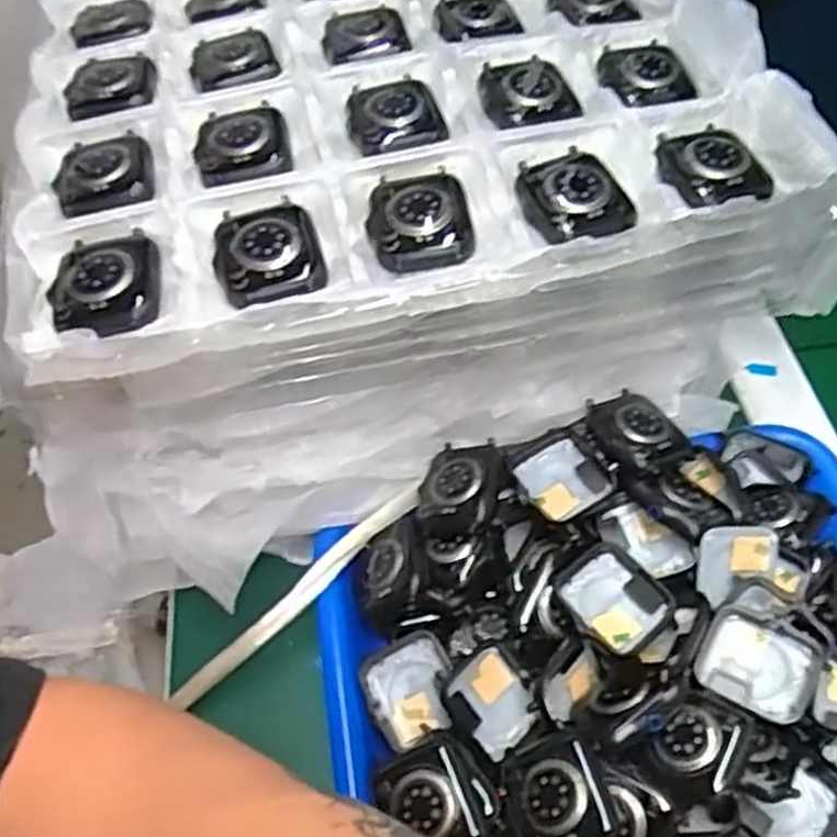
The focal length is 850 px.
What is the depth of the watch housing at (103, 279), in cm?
30.6
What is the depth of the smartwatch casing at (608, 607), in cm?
34.8
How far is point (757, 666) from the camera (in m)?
0.33
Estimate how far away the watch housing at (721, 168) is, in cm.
33.0
